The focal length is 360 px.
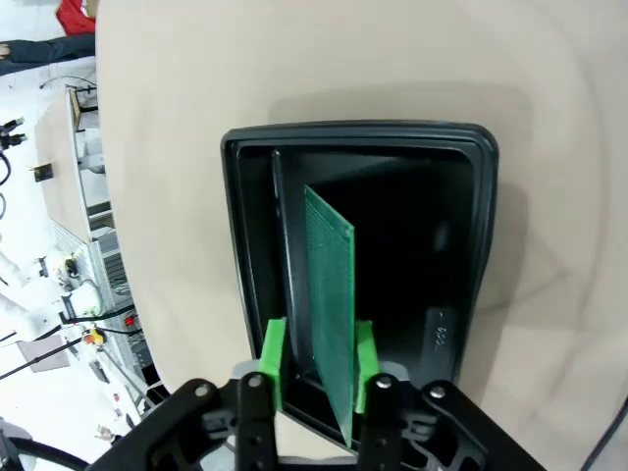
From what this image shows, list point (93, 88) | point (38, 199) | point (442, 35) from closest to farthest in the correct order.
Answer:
point (442, 35), point (38, 199), point (93, 88)

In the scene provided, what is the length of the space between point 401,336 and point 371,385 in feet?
0.26

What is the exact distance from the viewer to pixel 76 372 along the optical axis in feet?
6.85

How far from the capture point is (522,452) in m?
0.07

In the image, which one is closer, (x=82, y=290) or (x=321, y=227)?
(x=321, y=227)

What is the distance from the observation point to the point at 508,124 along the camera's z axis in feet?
0.39

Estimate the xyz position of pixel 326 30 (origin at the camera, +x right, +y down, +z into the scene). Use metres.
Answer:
(0.006, -0.107, 0.154)

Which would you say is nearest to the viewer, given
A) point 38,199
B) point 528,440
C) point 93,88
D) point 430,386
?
point 430,386

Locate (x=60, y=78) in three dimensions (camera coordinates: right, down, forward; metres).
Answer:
(-2.038, -1.323, 2.053)

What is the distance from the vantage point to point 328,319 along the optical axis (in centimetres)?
16.1

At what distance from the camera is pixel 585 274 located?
0.373ft

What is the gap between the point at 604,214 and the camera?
0.336ft

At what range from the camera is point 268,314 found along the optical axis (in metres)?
0.22

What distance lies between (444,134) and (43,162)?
2110mm

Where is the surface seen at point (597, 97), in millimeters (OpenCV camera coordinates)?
(104, -54, 91)

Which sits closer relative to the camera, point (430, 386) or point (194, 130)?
point (430, 386)

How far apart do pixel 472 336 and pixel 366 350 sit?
65mm

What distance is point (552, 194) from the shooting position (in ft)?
0.38

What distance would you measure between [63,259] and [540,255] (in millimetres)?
2206

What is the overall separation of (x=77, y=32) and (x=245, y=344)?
2.69 meters

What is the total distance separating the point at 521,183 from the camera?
12.3 cm

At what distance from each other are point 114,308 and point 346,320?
1429 millimetres

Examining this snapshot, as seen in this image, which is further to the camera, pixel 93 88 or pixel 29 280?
pixel 93 88
